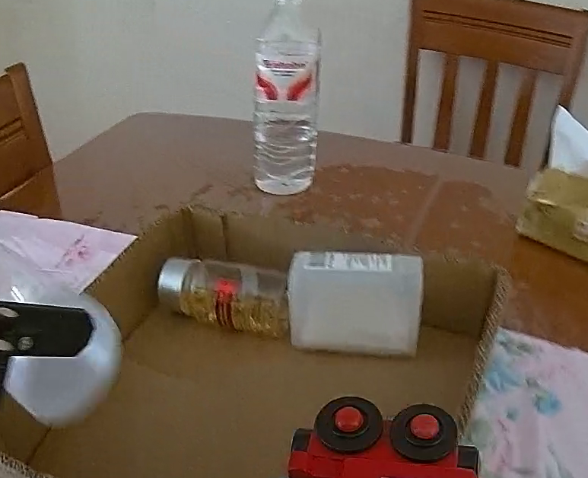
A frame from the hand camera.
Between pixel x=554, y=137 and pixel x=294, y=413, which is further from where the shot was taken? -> pixel x=554, y=137
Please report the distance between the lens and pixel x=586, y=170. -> around 46.6 centimetres
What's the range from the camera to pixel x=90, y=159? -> around 70.7 centimetres
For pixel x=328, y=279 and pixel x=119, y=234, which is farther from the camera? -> pixel x=119, y=234
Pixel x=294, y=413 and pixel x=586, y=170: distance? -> around 34.1 centimetres
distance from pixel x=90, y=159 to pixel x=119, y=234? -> around 22.5 centimetres
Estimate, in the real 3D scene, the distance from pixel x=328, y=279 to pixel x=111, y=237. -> around 26.8 centimetres
